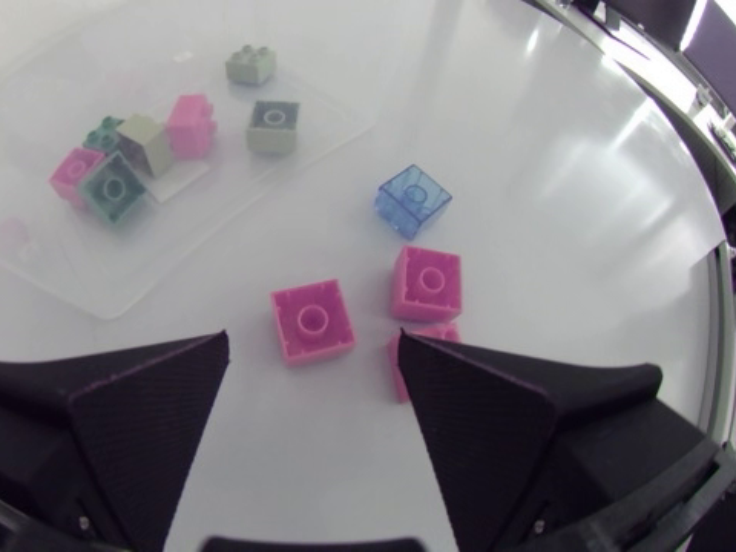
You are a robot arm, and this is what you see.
What's the front-to-back distance from the spot at pixel x=23, y=266 to the spot at pixel x=373, y=60, relative to the camera? No need to be exact. Tell me briefly. Answer: It's 15 centimeters deeper.
In this image, which is closer: the spot at pixel x=319, y=62 or the spot at pixel x=269, y=259? Tell me briefly. Answer: It looks like the spot at pixel x=269, y=259 is nearer.
Tell me the distance from the viewpoint to the spot at pixel x=117, y=468. No need to be exact. Tell me briefly. Answer: I'd say 4 centimeters.
distance the spot at pixel x=373, y=60 and the spot at pixel x=269, y=259
No need to be exact. Tell me briefly. Answer: Looks like 23 centimeters.
What distance separates the spot at pixel x=319, y=62 from the spot at pixel x=535, y=75? No need to be exact. Tell me briefly. Answer: Looks like 28 centimeters.
Give me the range from the camera to the spot at pixel x=535, y=75. No need to be exact. Tell me briefly. Answer: Around 36 centimeters.
